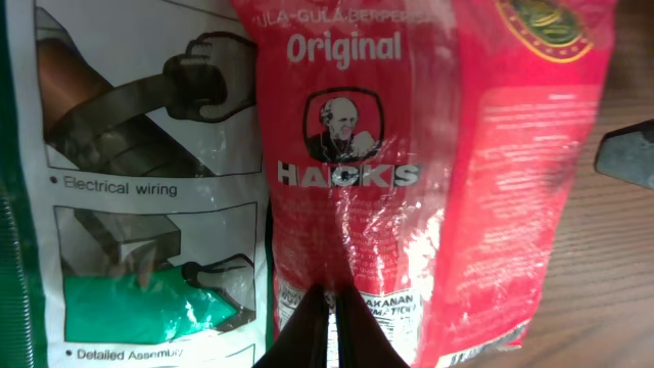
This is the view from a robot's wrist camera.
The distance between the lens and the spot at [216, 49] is 73 mm.
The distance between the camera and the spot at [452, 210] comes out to 85 mm.
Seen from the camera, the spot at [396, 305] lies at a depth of 92 mm.
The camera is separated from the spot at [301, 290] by 89 mm.
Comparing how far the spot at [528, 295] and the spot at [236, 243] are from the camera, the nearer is the spot at [236, 243].
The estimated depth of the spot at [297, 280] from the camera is 89 mm.
